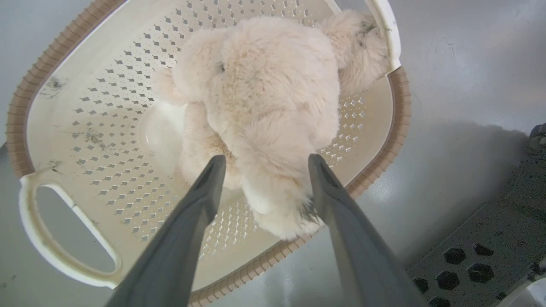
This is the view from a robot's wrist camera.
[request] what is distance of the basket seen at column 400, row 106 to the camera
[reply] 165 mm
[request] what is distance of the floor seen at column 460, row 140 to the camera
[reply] 320 mm
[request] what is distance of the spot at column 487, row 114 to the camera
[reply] 316 mm
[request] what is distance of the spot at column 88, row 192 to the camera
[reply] 196 mm
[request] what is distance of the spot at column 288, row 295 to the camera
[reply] 343 mm
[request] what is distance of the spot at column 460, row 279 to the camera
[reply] 260 mm
